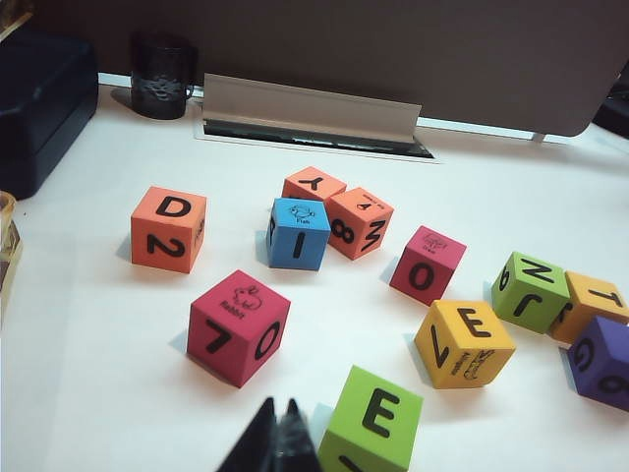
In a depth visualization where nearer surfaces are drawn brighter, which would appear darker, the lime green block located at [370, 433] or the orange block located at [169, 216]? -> The orange block
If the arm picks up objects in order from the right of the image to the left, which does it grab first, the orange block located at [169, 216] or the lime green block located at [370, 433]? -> The lime green block
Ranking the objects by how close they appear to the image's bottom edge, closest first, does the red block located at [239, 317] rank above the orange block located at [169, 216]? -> Yes
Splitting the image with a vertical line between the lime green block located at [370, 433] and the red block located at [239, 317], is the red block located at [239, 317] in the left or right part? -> Left
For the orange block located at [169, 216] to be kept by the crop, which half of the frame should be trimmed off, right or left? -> Right
